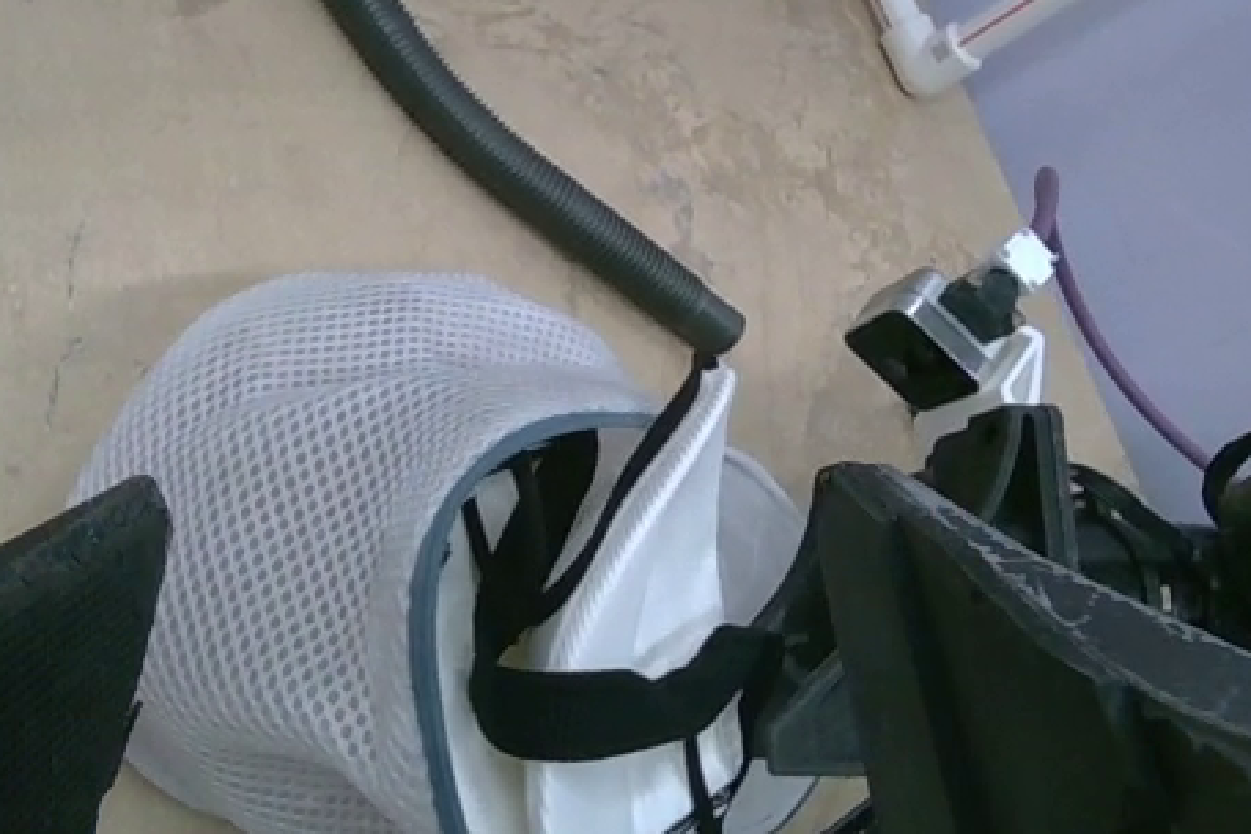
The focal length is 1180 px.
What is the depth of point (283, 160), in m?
0.429
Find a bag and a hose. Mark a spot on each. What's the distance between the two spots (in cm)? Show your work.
Bag: pixel (481, 552), depth ~ 28.4 cm
Hose: pixel (495, 157), depth ~ 47.2 cm
Gap in the image plane ~ 11.7 cm
Depth gap = 47.2 - 28.4 = 18.8 cm
Distance = sqrt(gap in the image plane**2 + depth gap**2) = sqrt(11.7**2 + 18.8**2) = 22.1 cm
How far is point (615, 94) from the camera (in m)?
0.568
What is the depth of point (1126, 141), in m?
0.779
